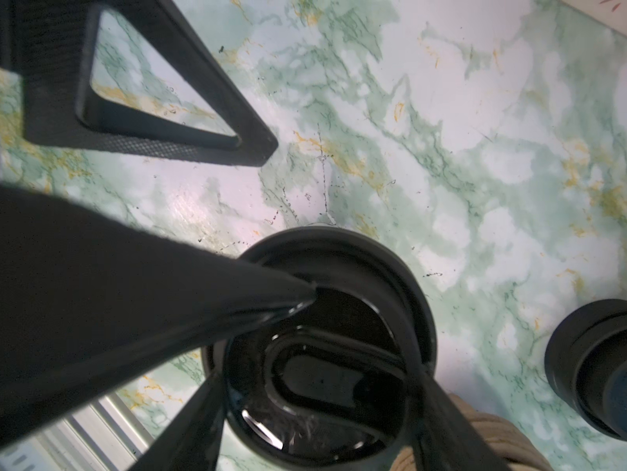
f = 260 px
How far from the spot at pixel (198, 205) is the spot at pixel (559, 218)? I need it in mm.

271 millimeters or so.

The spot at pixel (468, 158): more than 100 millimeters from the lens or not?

Yes

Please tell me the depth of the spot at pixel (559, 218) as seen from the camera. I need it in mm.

Around 194 millimeters.

